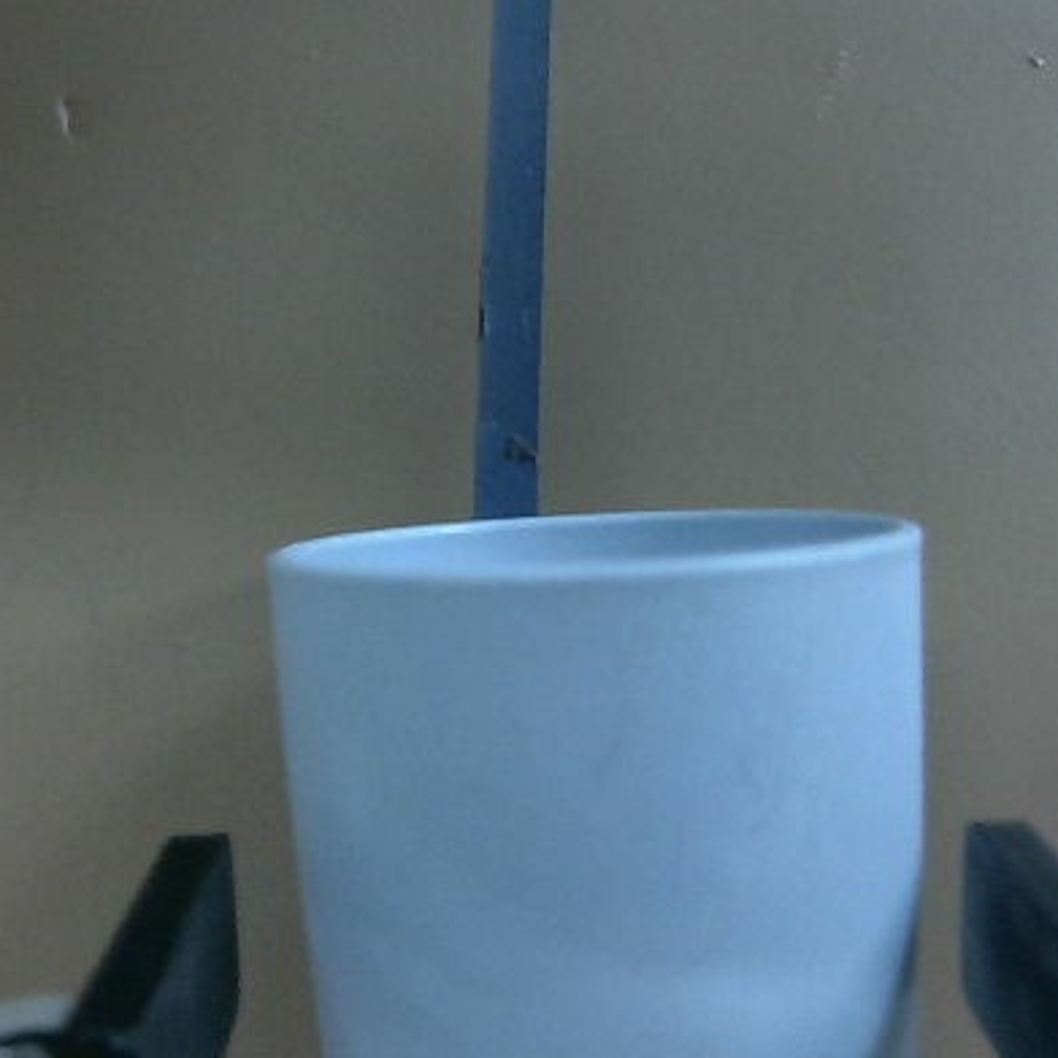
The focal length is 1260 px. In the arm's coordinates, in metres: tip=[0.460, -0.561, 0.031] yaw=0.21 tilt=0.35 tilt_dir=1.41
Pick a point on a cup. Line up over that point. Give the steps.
Cup: at (610, 767)
Spot straight below the gripper: (591, 865)
Gap right in the picture: about -0.003 m
Gap up in the picture: about 0.013 m
Picture right, in the arm's axes = (cos(yaw), sin(yaw)) = (cos(0.21), sin(0.21)) = (0.978, 0.208)
Picture up, in the arm's axes = (-sin(yaw), cos(yaw)) = (-0.208, 0.978)
Move = gap right * picture right + gap up * picture up = -0.003 * (0.978, 0.208) + 0.013 * (-0.208, 0.978) = (-0.006, 0.012) m
Target = tip + move = (0.460, -0.561) + (-0.006, 0.012) = (0.454, -0.549) m
Distance to move = sqrt((-0.006)^2 + 0.012^2) = 0.013 m
Lined up before the move (within 0.02 m)? 0.013 < 0.02, so yes
